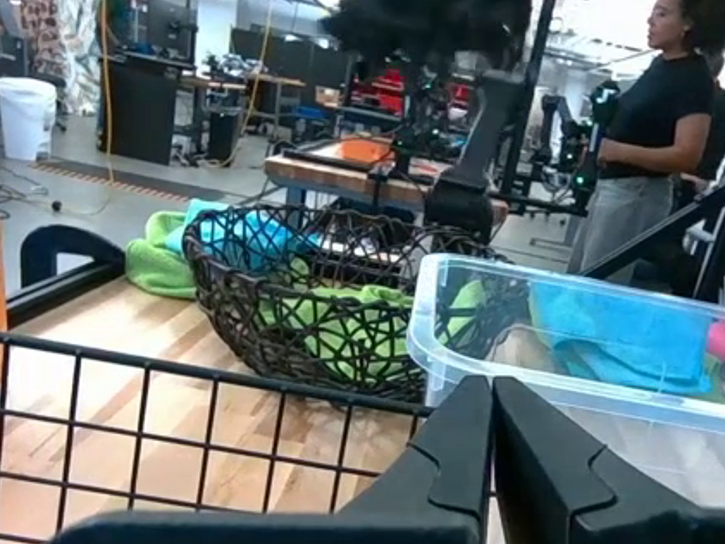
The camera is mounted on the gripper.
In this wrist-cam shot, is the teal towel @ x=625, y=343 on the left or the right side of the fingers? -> Right
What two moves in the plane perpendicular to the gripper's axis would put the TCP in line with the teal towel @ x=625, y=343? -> 13 cm to the right and 12 cm down
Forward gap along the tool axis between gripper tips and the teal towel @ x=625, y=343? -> 30 cm
